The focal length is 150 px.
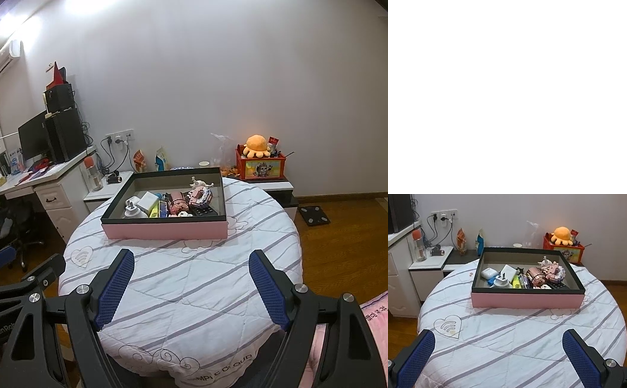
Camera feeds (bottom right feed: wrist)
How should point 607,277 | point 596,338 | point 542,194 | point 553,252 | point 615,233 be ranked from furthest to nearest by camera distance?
point 607,277
point 615,233
point 542,194
point 553,252
point 596,338

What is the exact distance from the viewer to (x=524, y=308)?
37.8cm

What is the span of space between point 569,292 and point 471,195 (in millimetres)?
1160

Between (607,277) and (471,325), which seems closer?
(471,325)

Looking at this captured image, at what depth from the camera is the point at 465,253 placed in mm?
1304

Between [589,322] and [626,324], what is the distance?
53.81 inches

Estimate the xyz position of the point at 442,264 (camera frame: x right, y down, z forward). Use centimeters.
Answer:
(-49.2, -20.0, 108.7)

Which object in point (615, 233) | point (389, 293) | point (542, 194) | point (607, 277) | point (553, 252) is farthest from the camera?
point (607, 277)

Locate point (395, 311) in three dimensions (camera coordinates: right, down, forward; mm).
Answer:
(-1021, 194, 1128)

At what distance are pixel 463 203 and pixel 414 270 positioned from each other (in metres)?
0.683

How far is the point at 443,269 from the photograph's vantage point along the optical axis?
3.578ft

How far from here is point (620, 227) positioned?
1.248 metres

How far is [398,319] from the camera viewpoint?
1161mm

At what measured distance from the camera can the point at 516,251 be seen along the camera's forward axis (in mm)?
529

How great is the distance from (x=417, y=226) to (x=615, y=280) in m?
2.351

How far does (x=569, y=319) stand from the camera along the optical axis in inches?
13.89

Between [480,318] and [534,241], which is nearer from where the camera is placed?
[480,318]

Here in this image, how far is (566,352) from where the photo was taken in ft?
0.335

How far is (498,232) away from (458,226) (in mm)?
365

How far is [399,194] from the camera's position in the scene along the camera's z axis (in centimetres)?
78.9

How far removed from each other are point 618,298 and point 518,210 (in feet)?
4.950

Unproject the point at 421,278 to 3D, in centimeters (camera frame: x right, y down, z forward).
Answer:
(-68.6, -9.9, 110.5)
